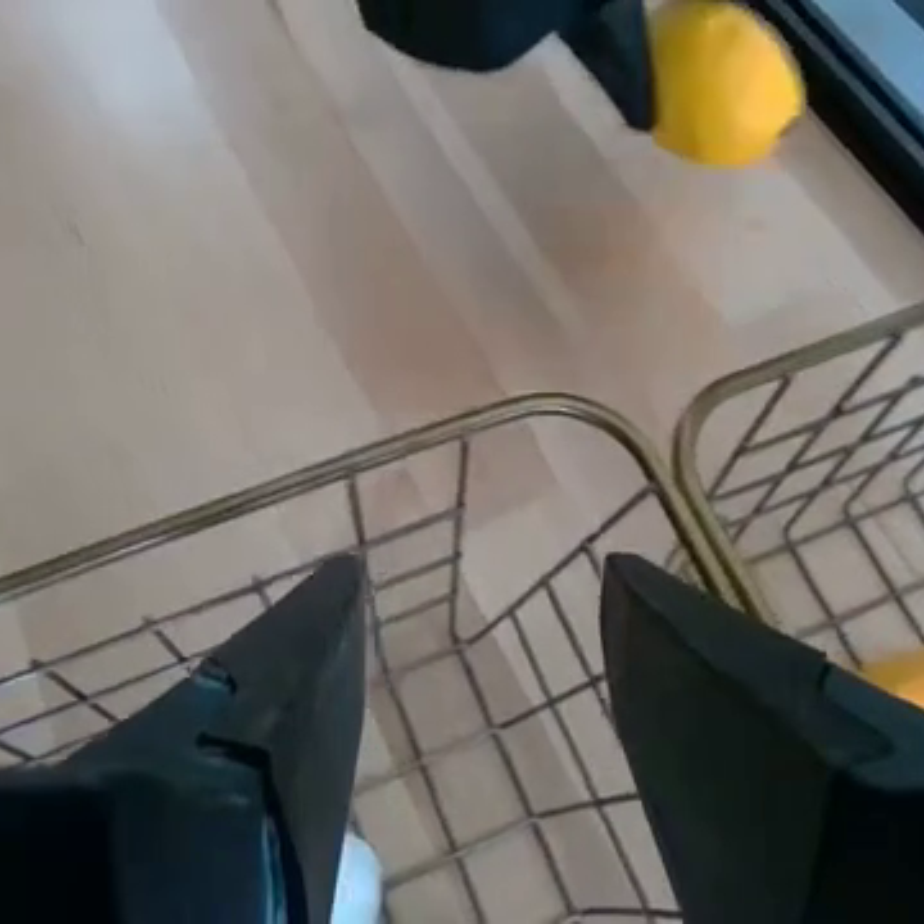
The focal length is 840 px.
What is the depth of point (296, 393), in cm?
31.6
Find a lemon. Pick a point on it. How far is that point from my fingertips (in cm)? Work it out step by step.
Where the fingertips would meet: pixel (473, 600), depth ≈ 10.9 cm
Lemon: pixel (722, 62), depth ≈ 29.6 cm
Ahead = object depth − fingertip depth = 29.6 − 10.9 = 18.7 cm
Right of the fingertips ≈ 10.7 cm
Down from the fingertips ≈ -16.0 cm
Straight-line distance = √(ahead² + right² + down²) = √(18.7² + 10.7² + (-16.0)²) = 26.8 cm
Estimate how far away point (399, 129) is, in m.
0.367
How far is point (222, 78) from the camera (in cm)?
37.7
